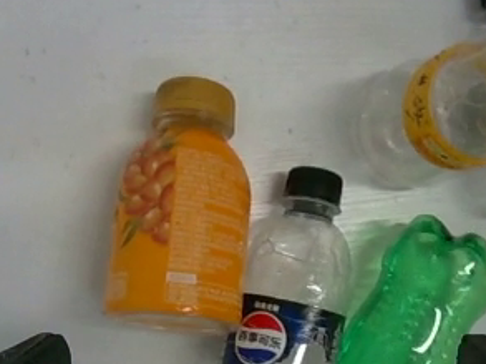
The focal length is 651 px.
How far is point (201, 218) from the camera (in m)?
0.28
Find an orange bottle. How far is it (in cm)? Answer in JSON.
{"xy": [178, 210], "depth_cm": 27.4}
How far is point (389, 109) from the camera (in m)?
0.32
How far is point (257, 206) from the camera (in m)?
0.35
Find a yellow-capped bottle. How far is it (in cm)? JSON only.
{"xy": [481, 101], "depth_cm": 25.5}
